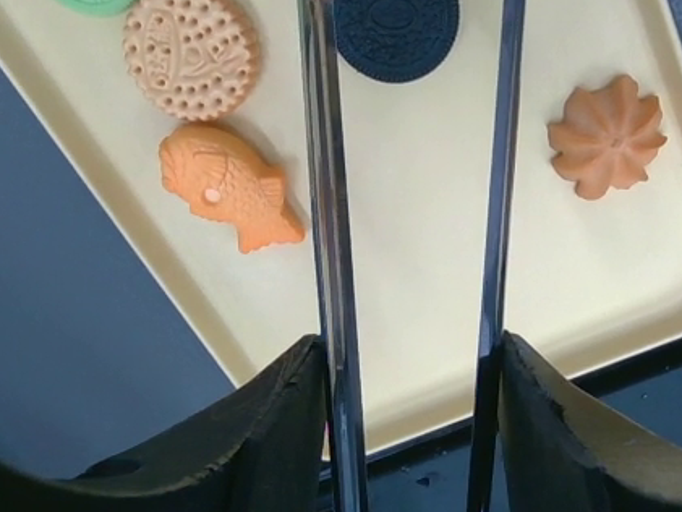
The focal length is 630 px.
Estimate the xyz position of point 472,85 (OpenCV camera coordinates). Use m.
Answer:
(0.049, -0.064, 0.233)

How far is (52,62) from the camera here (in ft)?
0.832

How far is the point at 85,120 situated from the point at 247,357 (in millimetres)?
121

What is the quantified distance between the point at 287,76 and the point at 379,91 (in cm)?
3.5

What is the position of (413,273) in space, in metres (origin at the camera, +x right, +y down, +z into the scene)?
(0.031, 0.007, 0.268)

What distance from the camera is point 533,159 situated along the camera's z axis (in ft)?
0.789

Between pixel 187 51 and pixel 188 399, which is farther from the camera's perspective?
pixel 188 399

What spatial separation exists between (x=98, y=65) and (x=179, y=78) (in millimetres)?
37

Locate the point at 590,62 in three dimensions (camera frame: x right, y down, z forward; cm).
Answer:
(9.1, -7.1, 22.3)

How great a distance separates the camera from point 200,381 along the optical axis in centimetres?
31.2

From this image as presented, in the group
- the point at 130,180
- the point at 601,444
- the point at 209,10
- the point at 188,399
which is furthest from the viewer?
the point at 188,399

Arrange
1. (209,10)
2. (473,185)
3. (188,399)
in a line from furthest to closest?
(188,399)
(473,185)
(209,10)

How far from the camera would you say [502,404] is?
13.6 cm

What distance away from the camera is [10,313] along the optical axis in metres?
0.310

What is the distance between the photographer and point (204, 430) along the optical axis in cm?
9.2

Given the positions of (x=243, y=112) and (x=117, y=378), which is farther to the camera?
(x=117, y=378)

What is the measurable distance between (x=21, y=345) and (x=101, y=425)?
55 millimetres

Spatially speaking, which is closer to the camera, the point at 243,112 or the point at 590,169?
the point at 590,169

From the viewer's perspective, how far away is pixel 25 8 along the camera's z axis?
0.810 ft

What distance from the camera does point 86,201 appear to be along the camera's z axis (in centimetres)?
28.0

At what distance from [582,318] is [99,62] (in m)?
0.220

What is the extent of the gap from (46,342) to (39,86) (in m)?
0.125

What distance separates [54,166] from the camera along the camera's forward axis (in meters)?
0.275
